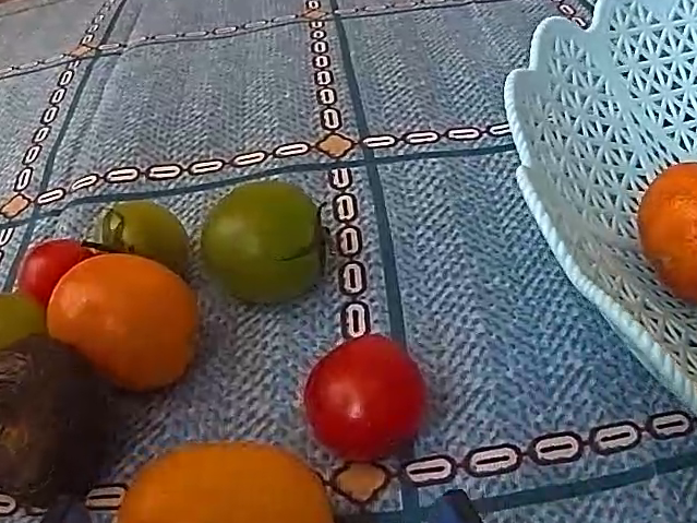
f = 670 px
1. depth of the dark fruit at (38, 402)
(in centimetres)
15.1 cm
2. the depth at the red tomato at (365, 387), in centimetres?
14.6 cm
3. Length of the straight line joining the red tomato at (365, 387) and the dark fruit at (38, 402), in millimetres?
75 mm
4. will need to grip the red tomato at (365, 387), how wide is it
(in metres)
0.027 m
